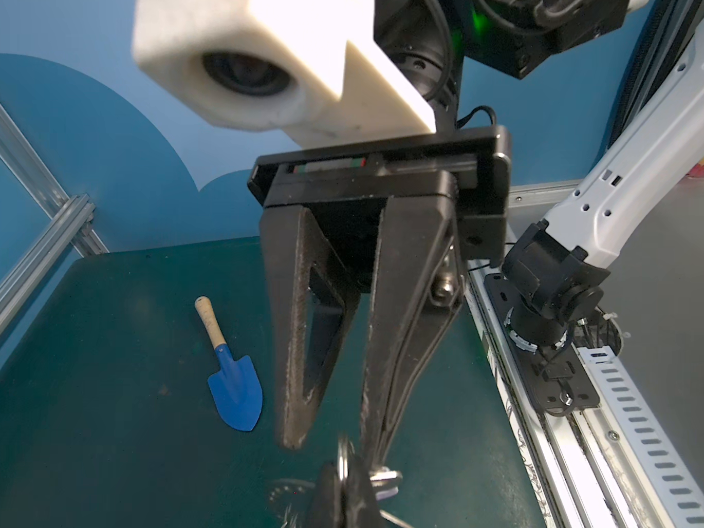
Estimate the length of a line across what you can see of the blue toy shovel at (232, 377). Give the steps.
Physical size: about 19.7 cm
Opposite edges: (204, 296), (250, 430)
Size in pixels = sqrt((250 - 204)^2 + (430 - 296)^2) = 142 px
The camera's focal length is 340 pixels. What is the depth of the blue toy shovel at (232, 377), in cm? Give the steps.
Depth = focal length * physical size / size in pixels = 340 * 19.7 / 142 = 47.2 cm
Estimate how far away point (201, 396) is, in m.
0.450
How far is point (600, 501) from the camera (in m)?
0.333
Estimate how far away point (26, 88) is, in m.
0.522
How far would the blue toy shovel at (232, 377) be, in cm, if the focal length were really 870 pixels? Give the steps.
Depth = focal length * physical size / size in pixels = 870 * 19.7 / 142 = 120.7 cm
